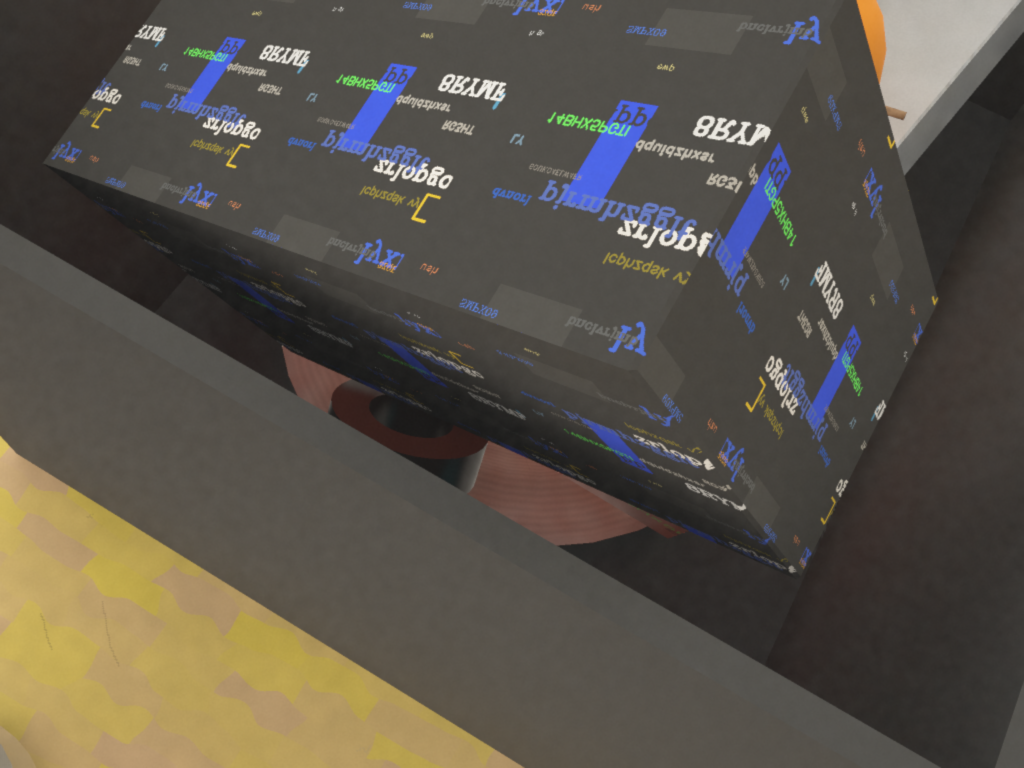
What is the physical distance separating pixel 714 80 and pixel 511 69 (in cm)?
4.0

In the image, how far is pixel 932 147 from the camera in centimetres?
51.5

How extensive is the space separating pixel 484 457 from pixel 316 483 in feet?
0.69

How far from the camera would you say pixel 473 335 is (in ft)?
0.57

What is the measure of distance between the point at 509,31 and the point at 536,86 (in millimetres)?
17

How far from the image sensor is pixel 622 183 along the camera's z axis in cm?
15.9

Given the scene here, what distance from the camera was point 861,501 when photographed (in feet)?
1.27

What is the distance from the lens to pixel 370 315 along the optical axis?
20.4 cm

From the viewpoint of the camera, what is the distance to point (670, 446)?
170 millimetres

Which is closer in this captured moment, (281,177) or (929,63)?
(281,177)

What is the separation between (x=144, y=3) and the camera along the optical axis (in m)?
0.34

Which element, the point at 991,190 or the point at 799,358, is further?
the point at 991,190

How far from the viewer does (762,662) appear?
39.8cm

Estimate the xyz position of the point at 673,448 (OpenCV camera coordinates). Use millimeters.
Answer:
(26, 11, 170)

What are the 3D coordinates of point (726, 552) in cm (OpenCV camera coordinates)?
(8.6, 6.7, 41.5)

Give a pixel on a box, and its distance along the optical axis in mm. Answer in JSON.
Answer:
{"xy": [548, 226], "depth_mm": 162}

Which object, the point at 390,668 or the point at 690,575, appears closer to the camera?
the point at 390,668

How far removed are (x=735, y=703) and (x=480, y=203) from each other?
9.7 centimetres
